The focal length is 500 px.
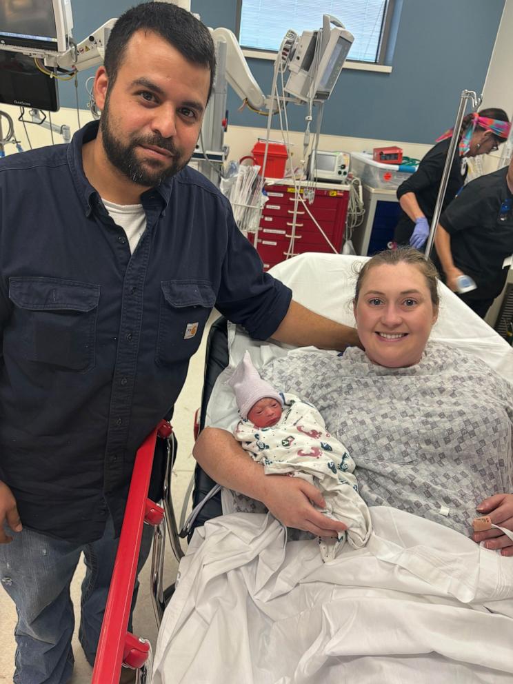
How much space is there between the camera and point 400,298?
135 cm

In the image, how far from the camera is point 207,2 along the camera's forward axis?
14.4 feet

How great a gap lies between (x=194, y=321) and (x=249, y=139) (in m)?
4.10

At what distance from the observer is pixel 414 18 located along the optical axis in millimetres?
4477

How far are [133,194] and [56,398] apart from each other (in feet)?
1.48

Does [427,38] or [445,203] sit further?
[427,38]

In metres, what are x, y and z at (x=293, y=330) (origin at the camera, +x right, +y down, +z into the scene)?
(0.11, -0.03, 1.53)

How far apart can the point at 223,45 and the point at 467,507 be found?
222 centimetres

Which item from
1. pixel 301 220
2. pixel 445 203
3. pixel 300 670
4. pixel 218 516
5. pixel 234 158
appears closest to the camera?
pixel 300 670

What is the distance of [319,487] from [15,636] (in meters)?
0.97

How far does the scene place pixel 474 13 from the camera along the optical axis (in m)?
4.44

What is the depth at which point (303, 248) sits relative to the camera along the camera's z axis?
168 inches

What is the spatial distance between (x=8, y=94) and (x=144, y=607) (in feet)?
7.48

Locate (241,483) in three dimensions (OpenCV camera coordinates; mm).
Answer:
(-33, 317, 1115)

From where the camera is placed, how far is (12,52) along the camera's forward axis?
221 cm

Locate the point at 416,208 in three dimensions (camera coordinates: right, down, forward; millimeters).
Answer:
(943, -785, 2930)

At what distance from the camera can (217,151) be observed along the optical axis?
105 inches

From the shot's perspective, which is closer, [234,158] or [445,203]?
[445,203]

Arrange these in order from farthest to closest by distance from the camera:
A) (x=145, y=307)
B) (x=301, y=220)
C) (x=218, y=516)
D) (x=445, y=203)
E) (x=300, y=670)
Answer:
(x=301, y=220)
(x=445, y=203)
(x=218, y=516)
(x=145, y=307)
(x=300, y=670)

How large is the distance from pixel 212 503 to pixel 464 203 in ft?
6.29

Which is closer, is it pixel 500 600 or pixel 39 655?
pixel 500 600

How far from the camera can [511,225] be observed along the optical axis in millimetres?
2379

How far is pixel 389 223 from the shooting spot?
14.4 feet
